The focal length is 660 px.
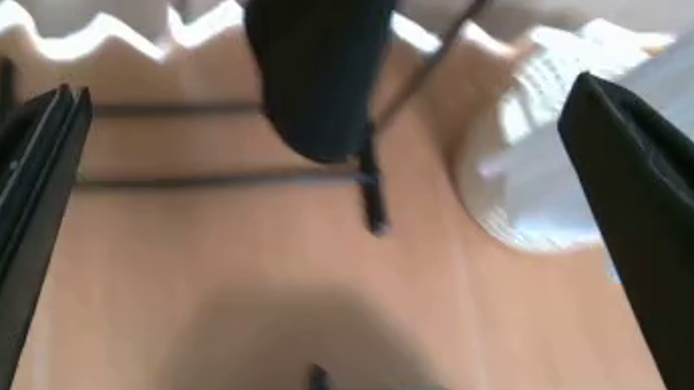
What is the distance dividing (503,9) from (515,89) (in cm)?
43.0

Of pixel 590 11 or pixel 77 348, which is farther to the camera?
pixel 590 11

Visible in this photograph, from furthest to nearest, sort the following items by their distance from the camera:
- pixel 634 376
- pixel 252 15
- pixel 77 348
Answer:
pixel 634 376
pixel 77 348
pixel 252 15

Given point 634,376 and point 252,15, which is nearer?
point 252,15

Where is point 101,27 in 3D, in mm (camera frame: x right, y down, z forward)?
(-535, -366, 1357)

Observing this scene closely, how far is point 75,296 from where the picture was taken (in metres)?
1.198

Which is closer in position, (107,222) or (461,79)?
(107,222)

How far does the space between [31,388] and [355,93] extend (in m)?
0.867

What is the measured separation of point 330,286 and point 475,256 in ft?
1.084

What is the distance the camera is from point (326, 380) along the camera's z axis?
50.15 inches

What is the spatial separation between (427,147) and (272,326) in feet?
1.751

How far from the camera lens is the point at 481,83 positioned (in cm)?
160.9

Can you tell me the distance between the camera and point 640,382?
4.841 feet

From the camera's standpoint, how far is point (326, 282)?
1.344 meters

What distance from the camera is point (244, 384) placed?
1.242 m

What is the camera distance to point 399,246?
4.636 feet

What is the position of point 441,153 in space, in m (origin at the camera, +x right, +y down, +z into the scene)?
(0.208, -0.097, 1.515)

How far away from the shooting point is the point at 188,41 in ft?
4.629

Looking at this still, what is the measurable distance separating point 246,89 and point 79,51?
36.7 centimetres

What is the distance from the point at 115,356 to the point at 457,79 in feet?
3.217

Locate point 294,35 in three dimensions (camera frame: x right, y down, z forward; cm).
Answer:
(-5.0, -15.3, 61.2)

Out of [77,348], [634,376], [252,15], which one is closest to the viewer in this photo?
[252,15]

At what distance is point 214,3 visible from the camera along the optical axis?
1358 mm
